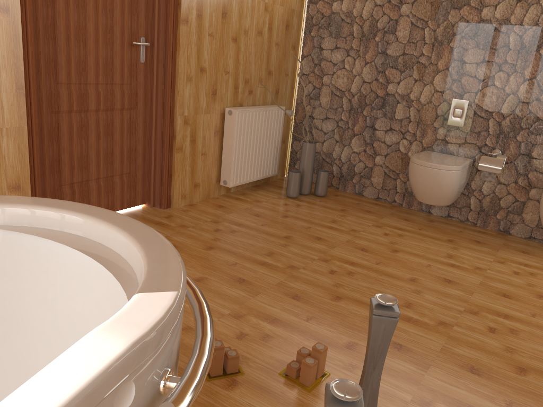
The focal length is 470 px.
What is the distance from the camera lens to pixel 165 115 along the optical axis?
311 centimetres

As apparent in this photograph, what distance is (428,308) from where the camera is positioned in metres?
2.32

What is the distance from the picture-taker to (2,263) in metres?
1.21

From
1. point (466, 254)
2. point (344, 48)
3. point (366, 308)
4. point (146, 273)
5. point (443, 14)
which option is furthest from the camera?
point (344, 48)

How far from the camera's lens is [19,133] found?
7.54ft

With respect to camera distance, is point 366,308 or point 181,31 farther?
point 181,31

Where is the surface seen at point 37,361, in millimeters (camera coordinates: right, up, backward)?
(-612, -414, -1231)

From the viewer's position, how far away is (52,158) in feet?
8.67

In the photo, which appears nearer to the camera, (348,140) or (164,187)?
(164,187)

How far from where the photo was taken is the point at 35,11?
2365 mm

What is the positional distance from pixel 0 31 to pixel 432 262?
260 centimetres

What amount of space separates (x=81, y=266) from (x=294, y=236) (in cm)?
200

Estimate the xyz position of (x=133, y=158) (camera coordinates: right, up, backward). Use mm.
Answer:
(-919, 303, -3139)

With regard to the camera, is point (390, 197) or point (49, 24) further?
point (390, 197)

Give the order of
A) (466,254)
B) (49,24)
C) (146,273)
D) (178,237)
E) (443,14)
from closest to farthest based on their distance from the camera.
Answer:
(146,273)
(49,24)
(178,237)
(466,254)
(443,14)

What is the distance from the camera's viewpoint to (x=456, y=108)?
3.55m

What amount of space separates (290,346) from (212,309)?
1.36 feet

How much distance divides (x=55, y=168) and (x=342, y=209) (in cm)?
210

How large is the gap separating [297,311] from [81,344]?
1559 millimetres

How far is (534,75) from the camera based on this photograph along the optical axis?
10.6ft

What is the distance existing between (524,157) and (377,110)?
3.81 feet

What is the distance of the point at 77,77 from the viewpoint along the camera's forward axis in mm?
2649

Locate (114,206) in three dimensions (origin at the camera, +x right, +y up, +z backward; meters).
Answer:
(-1.04, -0.02, -3.10)
